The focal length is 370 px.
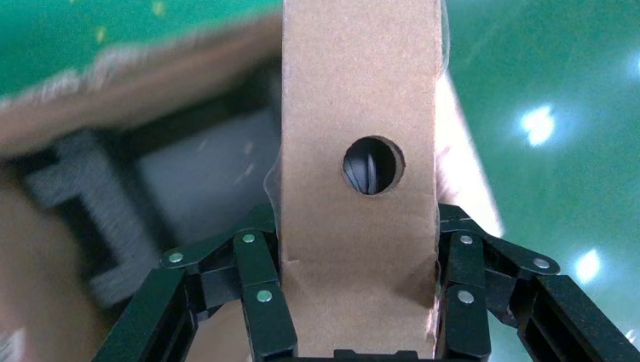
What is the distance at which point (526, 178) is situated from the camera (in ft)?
2.039

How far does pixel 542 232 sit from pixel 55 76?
2.547ft

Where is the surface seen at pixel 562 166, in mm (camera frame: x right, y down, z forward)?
(429, -26, 633)

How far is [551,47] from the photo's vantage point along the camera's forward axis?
60.9 centimetres

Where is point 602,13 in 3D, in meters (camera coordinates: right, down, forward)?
(0.493, -0.293, 0.621)

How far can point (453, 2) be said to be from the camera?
0.569 meters

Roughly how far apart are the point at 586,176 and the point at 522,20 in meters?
0.300

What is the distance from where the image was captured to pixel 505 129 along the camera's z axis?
607 mm

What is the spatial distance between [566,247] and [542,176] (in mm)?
143

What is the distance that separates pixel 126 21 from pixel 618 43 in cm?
79.5

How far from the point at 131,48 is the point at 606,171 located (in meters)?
0.800

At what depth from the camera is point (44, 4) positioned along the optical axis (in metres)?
0.470

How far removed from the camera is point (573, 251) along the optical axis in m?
0.654

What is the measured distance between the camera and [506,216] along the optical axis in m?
0.619

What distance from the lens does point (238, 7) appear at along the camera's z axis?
511 mm

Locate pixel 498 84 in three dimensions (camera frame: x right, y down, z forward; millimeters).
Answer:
(294, -159, 598)

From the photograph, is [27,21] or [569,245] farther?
[569,245]

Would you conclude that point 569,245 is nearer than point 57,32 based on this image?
No

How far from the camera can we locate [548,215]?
0.637 meters

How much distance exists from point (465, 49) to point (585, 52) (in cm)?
23.5
